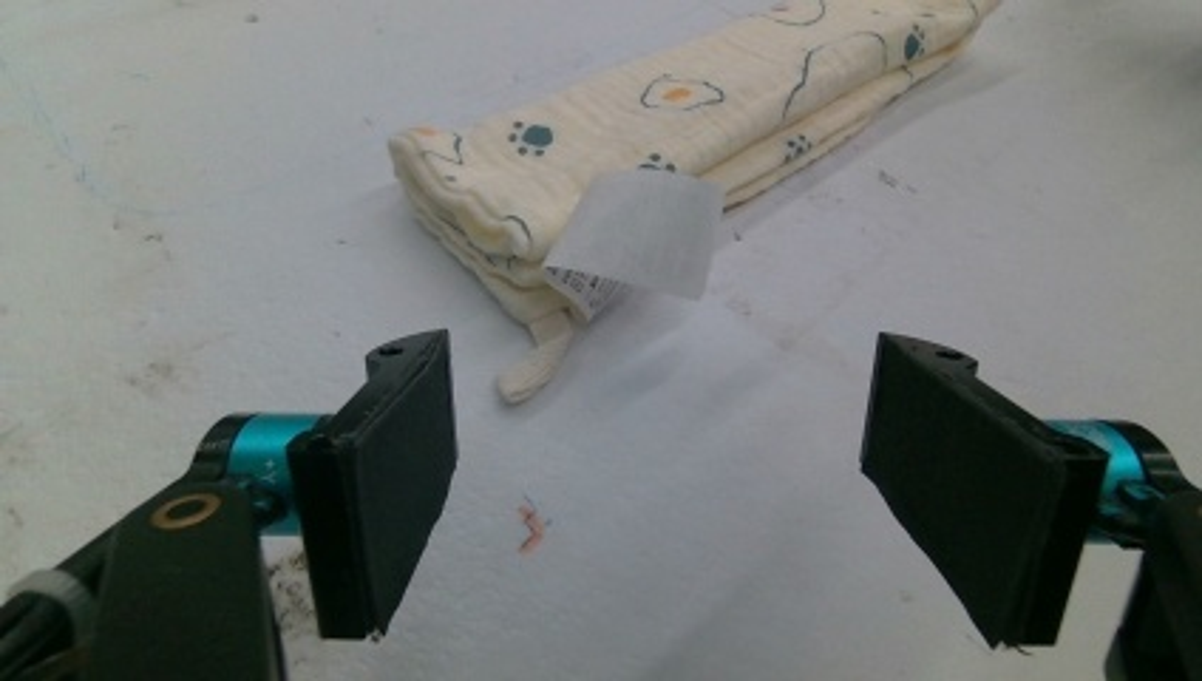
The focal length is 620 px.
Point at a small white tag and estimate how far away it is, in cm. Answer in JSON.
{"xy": [636, 239], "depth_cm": 15.2}
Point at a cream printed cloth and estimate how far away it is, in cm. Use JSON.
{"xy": [724, 109], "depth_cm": 21.0}
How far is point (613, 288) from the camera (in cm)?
18.0
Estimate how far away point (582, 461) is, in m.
0.155
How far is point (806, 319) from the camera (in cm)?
19.1
